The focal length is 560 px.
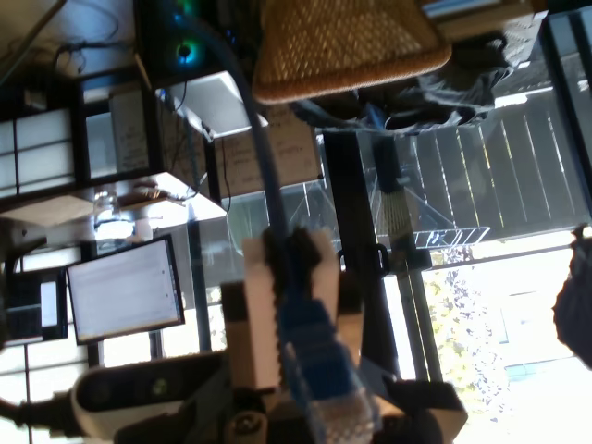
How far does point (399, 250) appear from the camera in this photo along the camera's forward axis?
10.015 ft

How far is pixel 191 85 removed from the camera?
170.7 centimetres

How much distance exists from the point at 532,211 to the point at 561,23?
97.2 centimetres

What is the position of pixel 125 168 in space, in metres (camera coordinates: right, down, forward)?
(-0.790, -0.267, 2.651)

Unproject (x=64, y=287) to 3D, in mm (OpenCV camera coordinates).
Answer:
(-1022, 273, 2525)

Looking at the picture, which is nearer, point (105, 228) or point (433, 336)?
point (105, 228)

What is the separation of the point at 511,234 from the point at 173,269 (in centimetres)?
186.2

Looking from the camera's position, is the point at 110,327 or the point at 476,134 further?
the point at 476,134

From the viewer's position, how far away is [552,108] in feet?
10.067

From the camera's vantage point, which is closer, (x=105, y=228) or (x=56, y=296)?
(x=105, y=228)

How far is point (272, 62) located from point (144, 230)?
3.087 feet

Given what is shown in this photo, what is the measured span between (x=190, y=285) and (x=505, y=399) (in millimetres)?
1678

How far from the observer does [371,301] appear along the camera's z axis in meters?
2.723

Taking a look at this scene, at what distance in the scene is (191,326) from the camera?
2927 mm

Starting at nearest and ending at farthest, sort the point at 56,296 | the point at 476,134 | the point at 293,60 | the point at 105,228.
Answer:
the point at 293,60 → the point at 105,228 → the point at 56,296 → the point at 476,134

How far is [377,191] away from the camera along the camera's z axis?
309.8cm

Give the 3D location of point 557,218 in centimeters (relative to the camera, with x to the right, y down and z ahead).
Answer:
(138.4, -3.7, 298.5)

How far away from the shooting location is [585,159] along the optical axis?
2780mm

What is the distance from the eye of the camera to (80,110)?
269.2 centimetres

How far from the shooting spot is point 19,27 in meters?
2.147

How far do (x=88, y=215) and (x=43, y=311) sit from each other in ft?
2.622

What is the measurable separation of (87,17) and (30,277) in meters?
1.157

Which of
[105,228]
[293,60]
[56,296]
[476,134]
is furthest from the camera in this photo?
[476,134]
